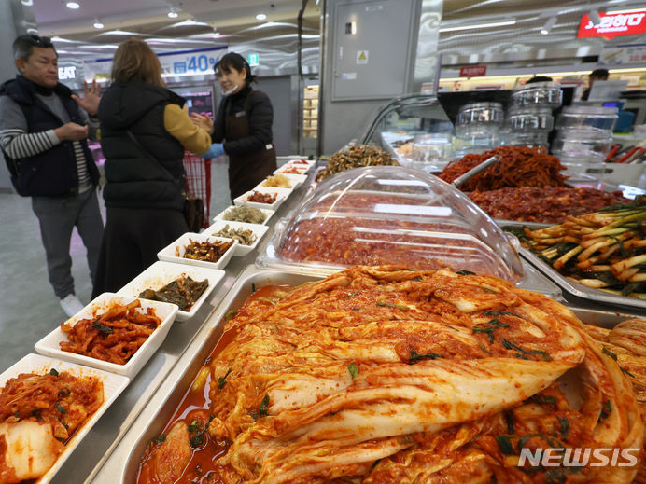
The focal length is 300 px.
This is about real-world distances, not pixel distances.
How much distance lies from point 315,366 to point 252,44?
1273 cm

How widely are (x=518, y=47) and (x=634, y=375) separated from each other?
37.5ft

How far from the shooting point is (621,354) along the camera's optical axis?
0.92 metres

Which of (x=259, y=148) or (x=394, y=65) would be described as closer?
(x=259, y=148)

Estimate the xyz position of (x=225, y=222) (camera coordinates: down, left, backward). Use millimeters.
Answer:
(-140, 700, -2138)

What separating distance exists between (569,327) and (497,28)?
11424 millimetres

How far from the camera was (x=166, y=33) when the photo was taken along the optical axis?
39.6ft

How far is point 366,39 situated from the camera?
20.9 ft

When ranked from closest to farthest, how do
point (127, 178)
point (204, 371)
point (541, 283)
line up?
point (204, 371) → point (541, 283) → point (127, 178)

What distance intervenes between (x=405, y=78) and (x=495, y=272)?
20.4 ft

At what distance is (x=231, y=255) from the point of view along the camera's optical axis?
5.65ft

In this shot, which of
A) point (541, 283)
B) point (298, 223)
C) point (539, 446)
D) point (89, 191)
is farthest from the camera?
point (89, 191)

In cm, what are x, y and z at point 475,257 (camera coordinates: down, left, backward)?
(8, -80, -157)

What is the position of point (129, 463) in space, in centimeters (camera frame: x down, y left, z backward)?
(54, 47, -73)

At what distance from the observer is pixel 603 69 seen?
25.3 ft

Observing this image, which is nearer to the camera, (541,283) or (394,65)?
(541,283)

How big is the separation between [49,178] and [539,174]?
4.87m

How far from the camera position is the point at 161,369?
1.01 meters

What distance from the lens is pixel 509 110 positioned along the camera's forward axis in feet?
12.7

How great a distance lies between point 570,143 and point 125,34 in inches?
647

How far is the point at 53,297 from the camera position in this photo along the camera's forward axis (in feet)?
12.2

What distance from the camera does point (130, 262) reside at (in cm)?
291

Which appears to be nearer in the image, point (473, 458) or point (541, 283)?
point (473, 458)
